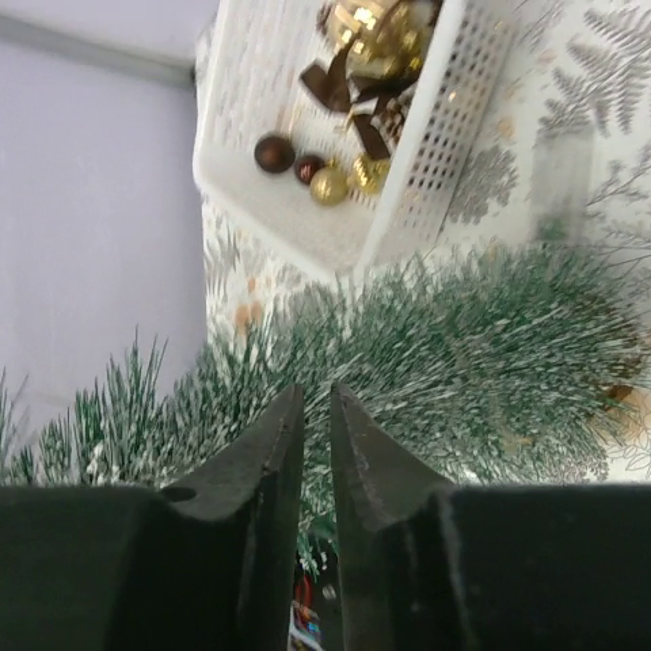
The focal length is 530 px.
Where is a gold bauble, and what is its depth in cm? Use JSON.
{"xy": [328, 189], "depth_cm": 52.5}
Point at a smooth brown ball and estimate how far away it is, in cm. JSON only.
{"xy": [274, 152], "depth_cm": 59.4}
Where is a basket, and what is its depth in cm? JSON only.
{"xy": [267, 40], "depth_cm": 58.3}
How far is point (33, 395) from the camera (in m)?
0.763
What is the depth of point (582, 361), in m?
0.268
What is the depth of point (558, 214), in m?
0.368
